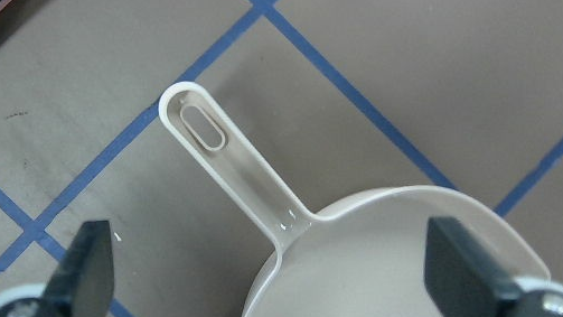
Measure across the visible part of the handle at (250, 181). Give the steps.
Actual size ≈ 14.6 cm
Endpoints: (168, 88), (298, 235)
Apparent size = √((298 − 168)² + (235 − 88)²) = 196 px
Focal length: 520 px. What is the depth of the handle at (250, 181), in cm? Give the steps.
Distance = focal length × actual size ÷ apparent size = 520 × 14.6 ÷ 196 = 38.7 cm
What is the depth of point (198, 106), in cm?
38.9
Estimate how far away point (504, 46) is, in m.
0.40
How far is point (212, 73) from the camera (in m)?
0.39
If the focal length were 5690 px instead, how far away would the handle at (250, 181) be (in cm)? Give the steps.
Distance = focal length × actual size ÷ apparent size = 5690 × 14.6 ÷ 196 = 423.8 cm
